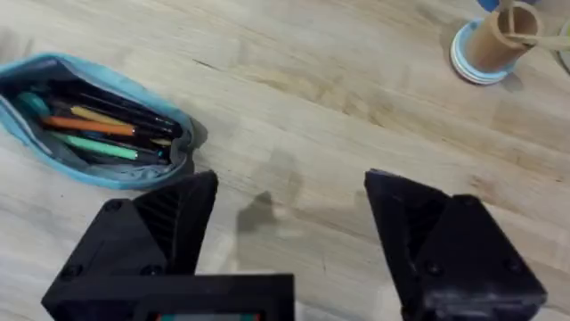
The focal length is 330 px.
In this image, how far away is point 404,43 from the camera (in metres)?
0.423

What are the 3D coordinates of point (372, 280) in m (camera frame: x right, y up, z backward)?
(0.095, -0.142, -0.370)

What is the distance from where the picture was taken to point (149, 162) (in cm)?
34.8

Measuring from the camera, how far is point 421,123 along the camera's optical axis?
0.405 meters

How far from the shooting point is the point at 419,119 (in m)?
0.405

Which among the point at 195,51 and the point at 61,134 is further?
the point at 195,51

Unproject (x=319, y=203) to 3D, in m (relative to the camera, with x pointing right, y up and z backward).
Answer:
(0.036, -0.056, -0.383)

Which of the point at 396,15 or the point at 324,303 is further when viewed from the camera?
the point at 396,15

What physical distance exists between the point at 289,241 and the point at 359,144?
143mm

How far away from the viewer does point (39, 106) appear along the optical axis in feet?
1.173

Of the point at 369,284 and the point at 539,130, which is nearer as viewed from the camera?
the point at 369,284

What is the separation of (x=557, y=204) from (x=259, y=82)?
39.0 centimetres

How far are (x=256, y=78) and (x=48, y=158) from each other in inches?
9.17

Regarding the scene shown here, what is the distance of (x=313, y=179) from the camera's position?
1.273 ft

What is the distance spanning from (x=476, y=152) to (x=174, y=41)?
40.2 cm

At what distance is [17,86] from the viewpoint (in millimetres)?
341

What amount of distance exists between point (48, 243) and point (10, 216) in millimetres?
56

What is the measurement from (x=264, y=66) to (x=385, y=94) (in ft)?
0.510

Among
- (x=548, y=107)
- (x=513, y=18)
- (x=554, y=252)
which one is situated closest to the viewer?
(x=513, y=18)

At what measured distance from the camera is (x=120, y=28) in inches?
16.30

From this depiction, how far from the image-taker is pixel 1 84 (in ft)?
1.048

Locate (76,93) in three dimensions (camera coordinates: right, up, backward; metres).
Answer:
(-0.238, 0.070, -0.364)

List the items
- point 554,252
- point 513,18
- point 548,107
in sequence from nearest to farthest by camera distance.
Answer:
1. point 513,18
2. point 554,252
3. point 548,107
